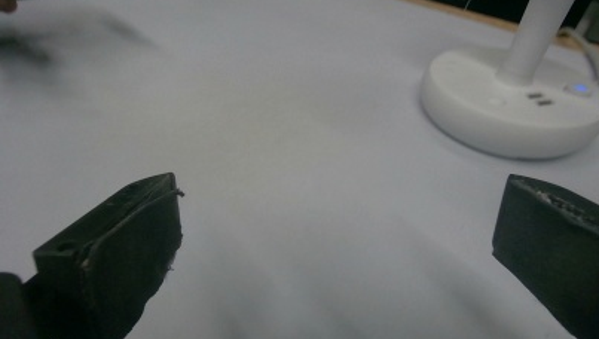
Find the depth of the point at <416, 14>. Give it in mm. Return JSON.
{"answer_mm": 410}
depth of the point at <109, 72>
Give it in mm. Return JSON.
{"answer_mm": 288}
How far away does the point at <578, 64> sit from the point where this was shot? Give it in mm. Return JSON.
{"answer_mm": 316}
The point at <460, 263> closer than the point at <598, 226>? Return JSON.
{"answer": false}
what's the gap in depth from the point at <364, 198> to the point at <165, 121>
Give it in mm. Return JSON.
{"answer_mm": 52}
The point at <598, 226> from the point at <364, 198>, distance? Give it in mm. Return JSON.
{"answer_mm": 123}
